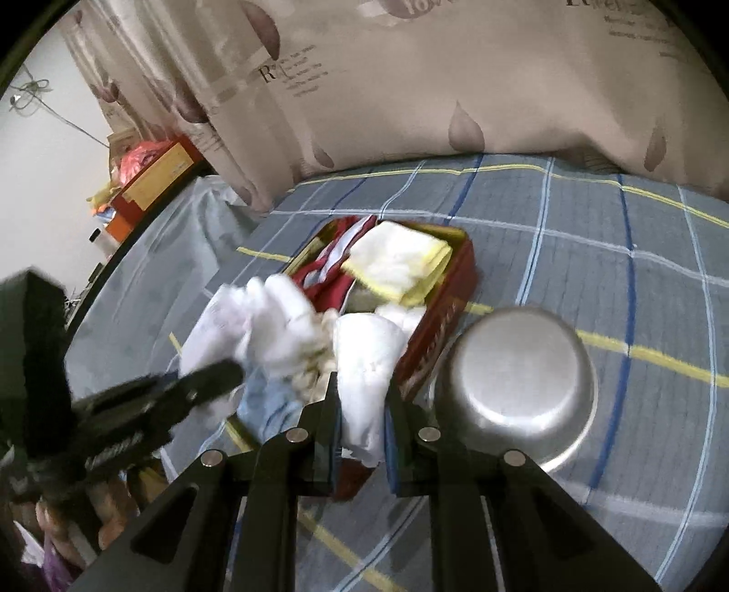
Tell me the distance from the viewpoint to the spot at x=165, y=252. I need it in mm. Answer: 730 mm
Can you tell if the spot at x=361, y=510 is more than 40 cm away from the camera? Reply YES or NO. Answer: NO
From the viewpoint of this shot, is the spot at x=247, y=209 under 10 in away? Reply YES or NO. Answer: NO
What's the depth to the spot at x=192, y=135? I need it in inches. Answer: 19.0 in
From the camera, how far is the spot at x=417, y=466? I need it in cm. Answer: 7.1 cm
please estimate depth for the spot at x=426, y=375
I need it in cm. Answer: 20.3 cm
